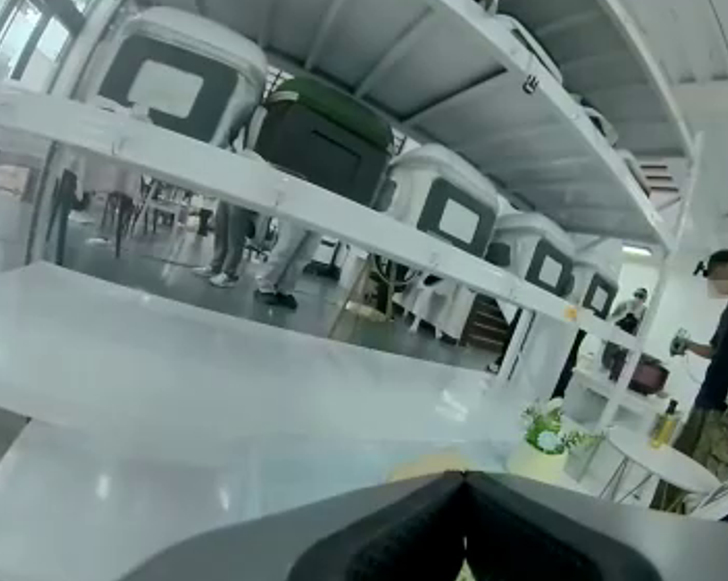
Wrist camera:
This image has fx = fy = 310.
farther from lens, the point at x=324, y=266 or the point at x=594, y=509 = point at x=324, y=266
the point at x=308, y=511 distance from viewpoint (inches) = 3.1
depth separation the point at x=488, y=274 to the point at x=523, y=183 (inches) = 21.3
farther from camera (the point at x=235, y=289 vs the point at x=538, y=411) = point at x=235, y=289
